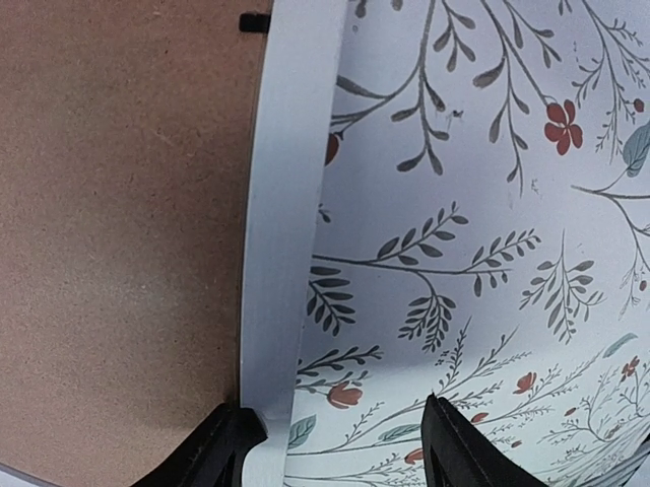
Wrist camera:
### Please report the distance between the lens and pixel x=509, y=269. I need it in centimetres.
about 10.3 centimetres

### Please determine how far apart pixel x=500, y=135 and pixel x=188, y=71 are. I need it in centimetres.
about 8.3 centimetres

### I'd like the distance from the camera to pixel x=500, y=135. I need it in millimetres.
about 88 millimetres

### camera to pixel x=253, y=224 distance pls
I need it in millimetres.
about 77 millimetres

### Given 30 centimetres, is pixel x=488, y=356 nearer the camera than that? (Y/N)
Y

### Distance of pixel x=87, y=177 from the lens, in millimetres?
about 68 millimetres

